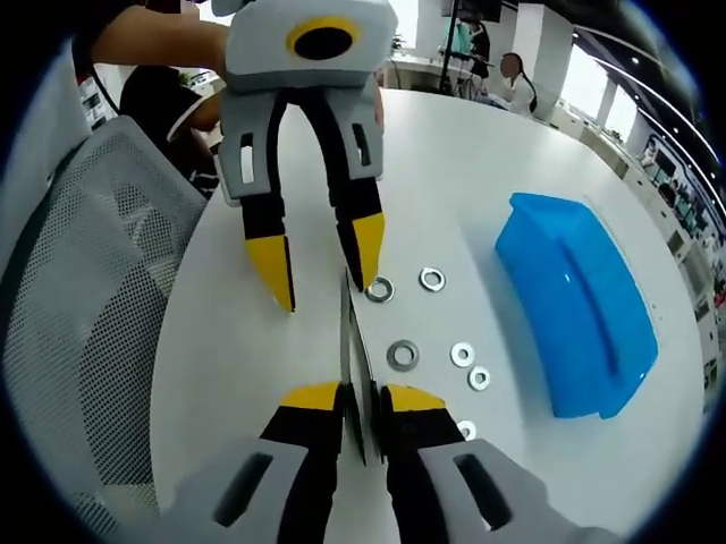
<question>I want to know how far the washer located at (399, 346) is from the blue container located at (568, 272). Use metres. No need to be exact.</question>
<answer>0.12</answer>
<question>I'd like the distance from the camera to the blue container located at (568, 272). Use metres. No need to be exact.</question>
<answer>0.11</answer>
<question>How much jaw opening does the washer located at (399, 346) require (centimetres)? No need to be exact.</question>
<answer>2</answer>
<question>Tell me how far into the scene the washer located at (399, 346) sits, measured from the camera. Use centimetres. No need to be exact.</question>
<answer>14</answer>
